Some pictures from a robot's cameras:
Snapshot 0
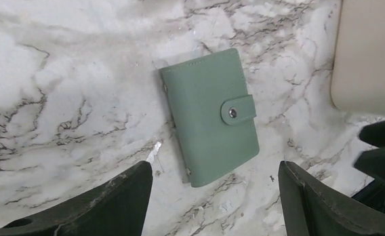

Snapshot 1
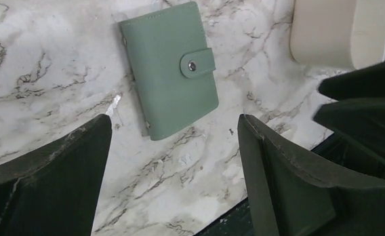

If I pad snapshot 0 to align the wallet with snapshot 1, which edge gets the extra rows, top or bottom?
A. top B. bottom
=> B.
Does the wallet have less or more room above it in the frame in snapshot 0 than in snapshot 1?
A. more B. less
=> A.
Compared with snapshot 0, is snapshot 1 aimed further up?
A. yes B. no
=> B.
